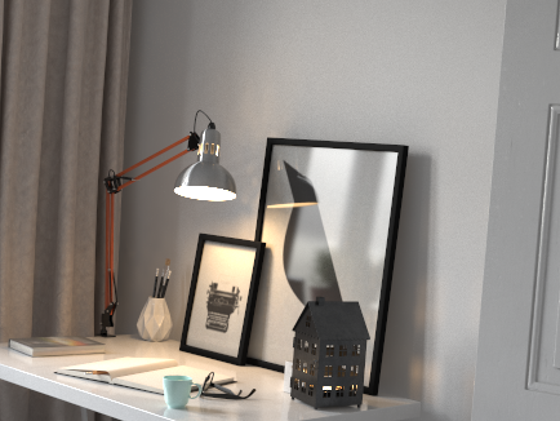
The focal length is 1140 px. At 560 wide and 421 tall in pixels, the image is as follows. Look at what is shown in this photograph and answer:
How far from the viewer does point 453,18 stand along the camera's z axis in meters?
2.74

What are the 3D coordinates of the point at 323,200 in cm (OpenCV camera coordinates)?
(11, -2, 296)

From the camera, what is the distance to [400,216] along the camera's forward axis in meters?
2.84

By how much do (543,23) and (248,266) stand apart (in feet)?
3.66

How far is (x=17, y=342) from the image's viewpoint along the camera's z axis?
3.09 meters

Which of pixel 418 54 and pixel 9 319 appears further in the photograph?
pixel 9 319

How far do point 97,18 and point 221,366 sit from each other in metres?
1.17

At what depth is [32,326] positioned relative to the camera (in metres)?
3.50

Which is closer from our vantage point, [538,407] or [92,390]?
[538,407]

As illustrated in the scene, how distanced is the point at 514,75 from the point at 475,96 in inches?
10.6

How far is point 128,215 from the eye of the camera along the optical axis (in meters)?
3.67

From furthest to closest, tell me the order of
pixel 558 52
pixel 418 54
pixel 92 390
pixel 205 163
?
1. pixel 205 163
2. pixel 418 54
3. pixel 92 390
4. pixel 558 52

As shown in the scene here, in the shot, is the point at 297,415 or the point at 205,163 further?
the point at 205,163

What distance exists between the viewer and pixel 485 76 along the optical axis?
2661 millimetres

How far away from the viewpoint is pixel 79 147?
11.5ft

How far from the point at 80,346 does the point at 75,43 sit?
917 millimetres

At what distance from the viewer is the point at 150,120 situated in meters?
3.60

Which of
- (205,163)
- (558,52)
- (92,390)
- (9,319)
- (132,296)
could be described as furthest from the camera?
(132,296)

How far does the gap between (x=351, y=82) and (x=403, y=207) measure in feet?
1.23

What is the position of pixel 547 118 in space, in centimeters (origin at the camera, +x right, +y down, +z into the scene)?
(56, -19, 237)

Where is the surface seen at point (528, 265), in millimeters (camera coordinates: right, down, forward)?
(526, 116, 2389)

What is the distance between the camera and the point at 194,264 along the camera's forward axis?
326 cm

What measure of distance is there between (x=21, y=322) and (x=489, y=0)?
65.0 inches
